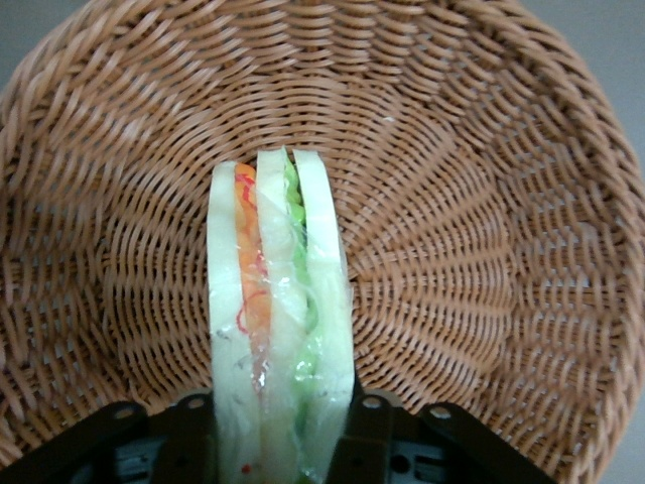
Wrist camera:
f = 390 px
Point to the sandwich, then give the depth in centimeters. <279, 334>, 12.2 cm
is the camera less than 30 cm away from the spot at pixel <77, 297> Yes
